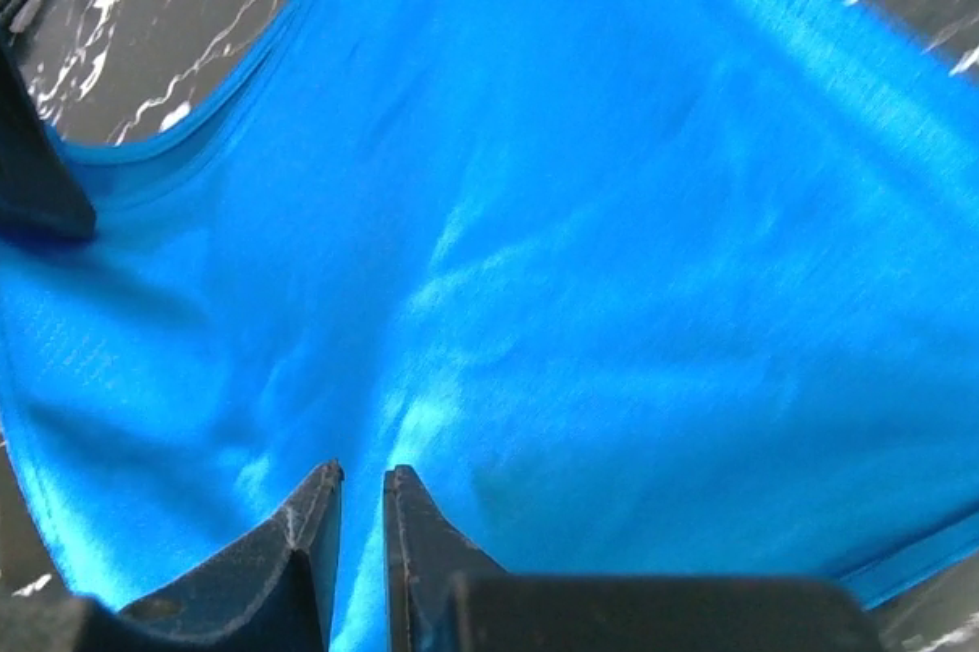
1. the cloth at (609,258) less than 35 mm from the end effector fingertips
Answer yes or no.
No.
